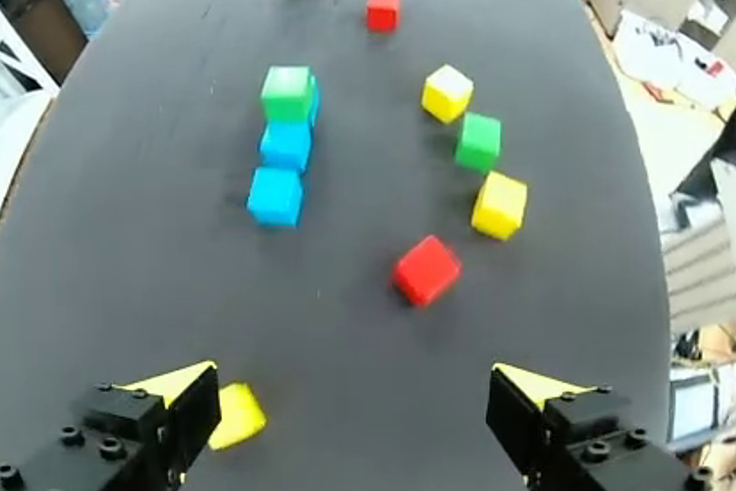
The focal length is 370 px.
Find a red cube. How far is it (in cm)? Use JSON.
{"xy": [428, 270], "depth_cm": 23.2}
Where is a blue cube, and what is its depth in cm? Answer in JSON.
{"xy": [277, 190], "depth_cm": 25.4}
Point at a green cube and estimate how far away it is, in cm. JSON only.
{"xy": [479, 144], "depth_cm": 26.4}
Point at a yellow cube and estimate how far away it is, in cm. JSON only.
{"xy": [499, 211], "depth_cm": 24.4}
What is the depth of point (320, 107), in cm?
31.3
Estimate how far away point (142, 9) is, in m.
0.39
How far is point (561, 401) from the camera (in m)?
0.07
